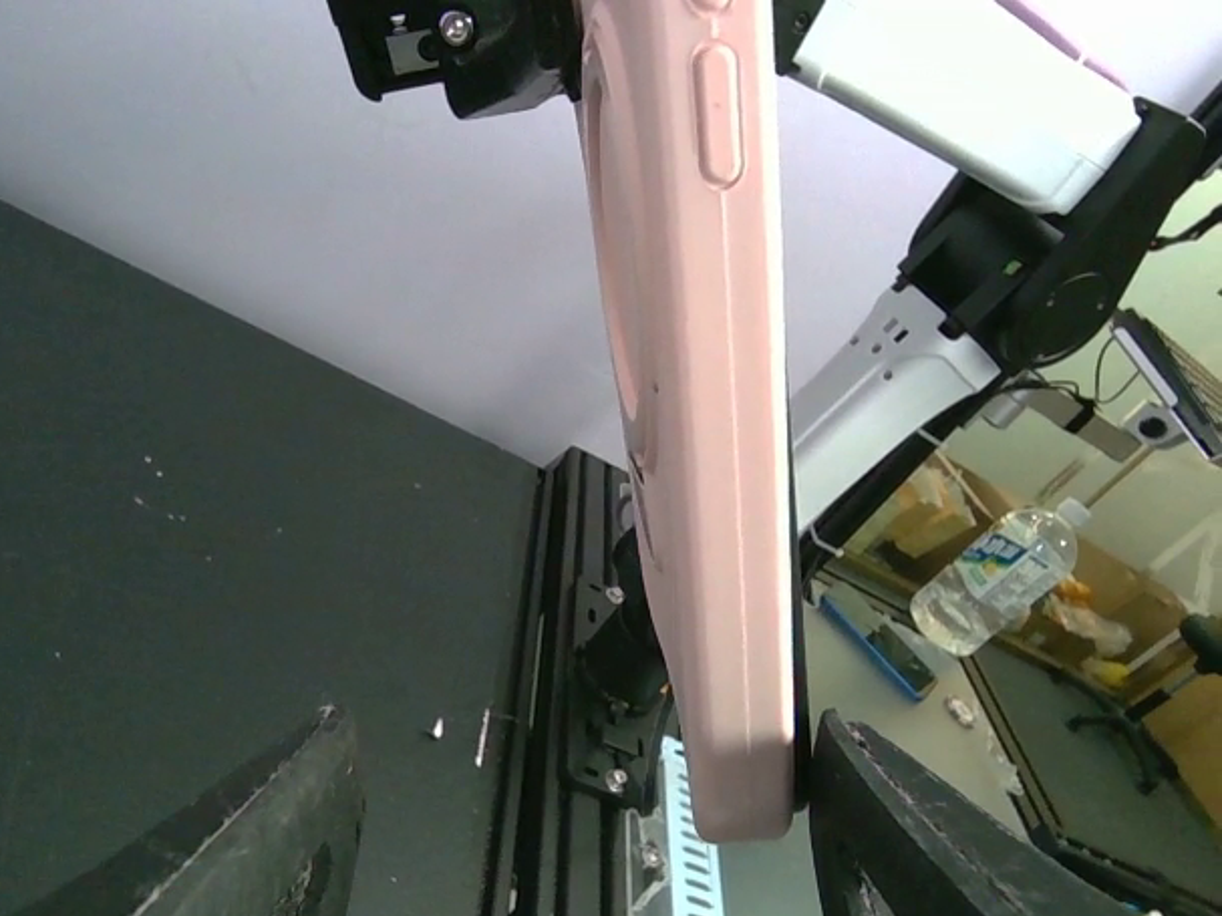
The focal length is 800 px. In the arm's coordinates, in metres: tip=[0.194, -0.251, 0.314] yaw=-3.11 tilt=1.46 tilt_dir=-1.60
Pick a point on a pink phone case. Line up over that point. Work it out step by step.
Pink phone case: pixel (679, 75)
Going straight down, the gripper lands at: (585, 762)
Offset right in the picture ≈ -0.026 m, ignoring height (the point only appears right of the landing spot because of the viewpoint)
Offset up in the picture ≈ 0.017 m
Picture right, in the arm's axes = (cos(yaw), sin(yaw)) = (cos(-3.11), sin(-3.11)) = (-1.000, -0.032)
Picture up, in the arm's axes = (-sin(yaw), cos(yaw)) = (0.032, -1.000)
Move = offset right * picture right + offset up * picture up = -0.026 * (-1.000, -0.032) + 0.017 * (0.032, -1.000) = (0.027, -0.016) m
Target = tip + move = (0.194, -0.251) + (0.027, -0.016) = (0.221, -0.267) m
Length of the move = sqrt(0.027^2 + (-0.016)^2) = 0.031 m
Lined up already (within 0.02 m)? 0.031 >= 0.02, so no
